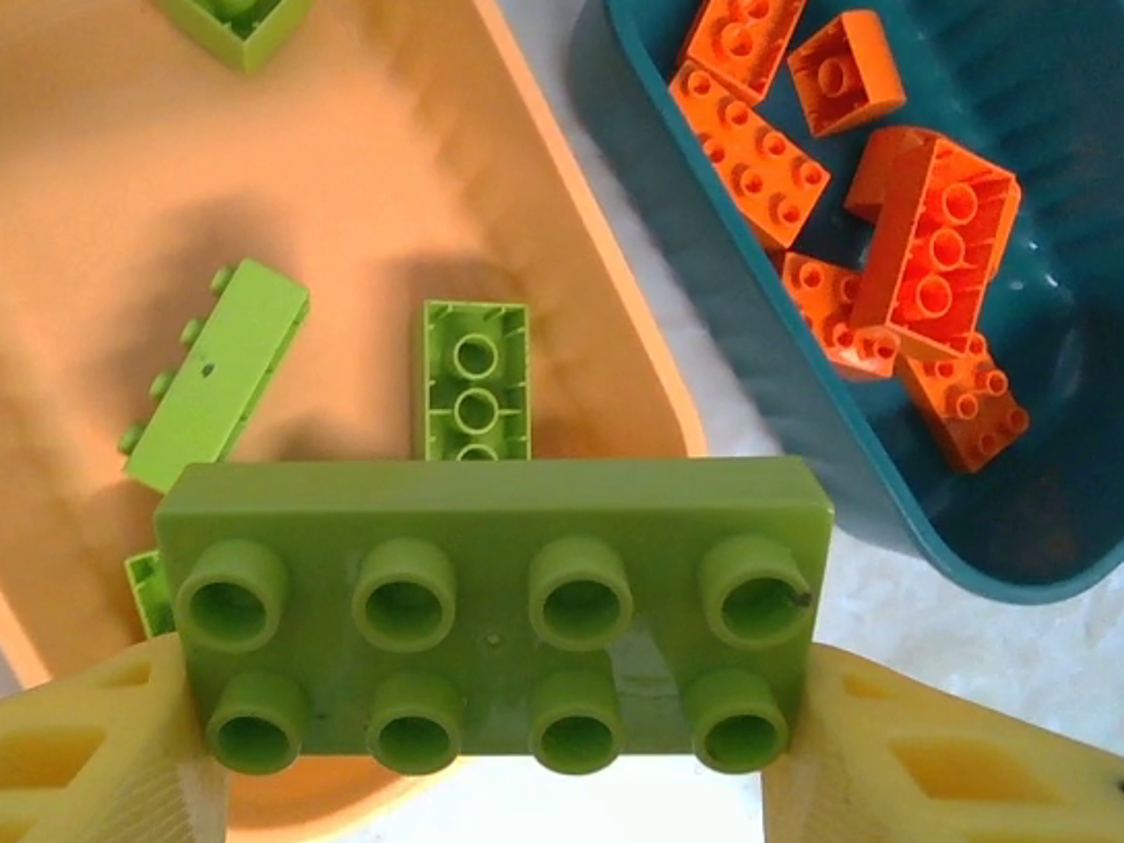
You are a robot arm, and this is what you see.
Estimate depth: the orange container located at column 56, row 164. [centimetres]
Roughly 23.1 centimetres

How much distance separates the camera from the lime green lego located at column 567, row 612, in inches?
Roughly 3.1 inches

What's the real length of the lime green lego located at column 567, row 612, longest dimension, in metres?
Roughly 0.060 metres

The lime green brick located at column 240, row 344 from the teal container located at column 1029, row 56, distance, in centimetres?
Roughly 28.3 centimetres

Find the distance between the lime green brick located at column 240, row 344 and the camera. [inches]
Roughly 8.3 inches

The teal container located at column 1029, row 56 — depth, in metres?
Roughly 0.280 metres

